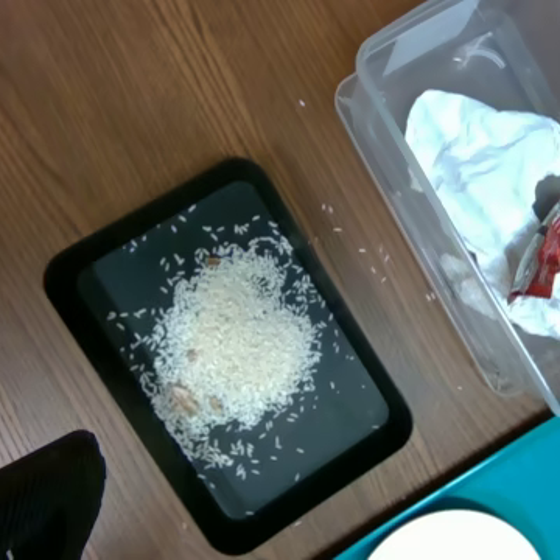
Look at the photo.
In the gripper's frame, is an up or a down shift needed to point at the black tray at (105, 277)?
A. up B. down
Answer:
B.
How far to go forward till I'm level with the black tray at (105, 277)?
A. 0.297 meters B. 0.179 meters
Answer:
A.
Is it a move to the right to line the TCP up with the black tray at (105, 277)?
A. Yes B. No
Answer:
B.
